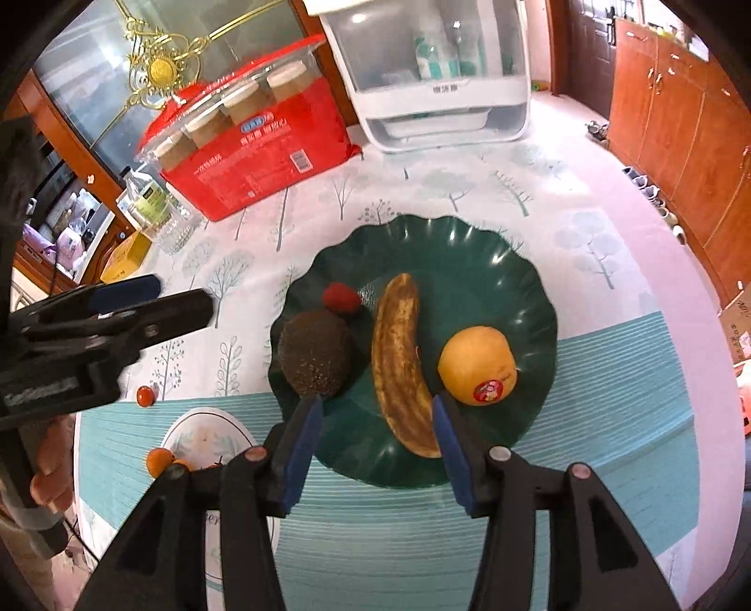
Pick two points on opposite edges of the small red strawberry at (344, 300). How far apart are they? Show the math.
True size: about 3.6 cm
Opposite edges: (324, 290), (360, 308)
Size in the image = sqrt((360 - 324)^2 + (308 - 290)^2) = 40 px
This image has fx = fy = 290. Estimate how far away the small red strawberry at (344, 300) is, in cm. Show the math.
Depth = focal length * true size / size in the image = 290 * 3.6 / 40 = 26.1 cm
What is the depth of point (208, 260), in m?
0.39
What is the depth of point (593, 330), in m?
0.20
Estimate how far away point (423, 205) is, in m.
0.31
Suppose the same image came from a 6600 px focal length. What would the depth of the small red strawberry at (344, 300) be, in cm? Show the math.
Depth = focal length * true size / size in the image = 6600 * 3.6 / 40 = 594.0 cm
